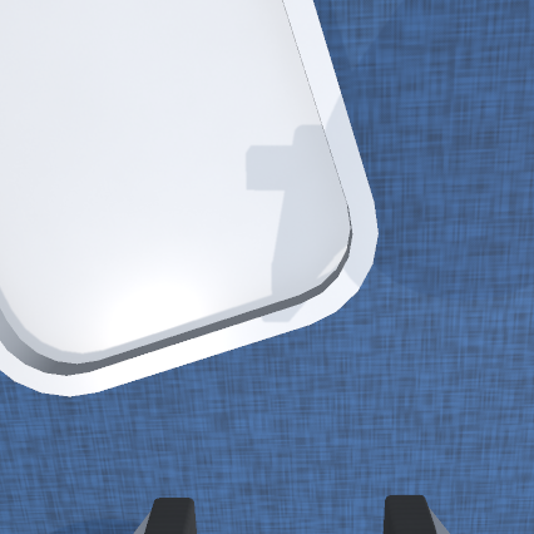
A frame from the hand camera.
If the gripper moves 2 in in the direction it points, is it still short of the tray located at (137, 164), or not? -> Yes.
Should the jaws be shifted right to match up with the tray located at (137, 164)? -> No.
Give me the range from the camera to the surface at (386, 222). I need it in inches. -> 7.4
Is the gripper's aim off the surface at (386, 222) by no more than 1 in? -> No.
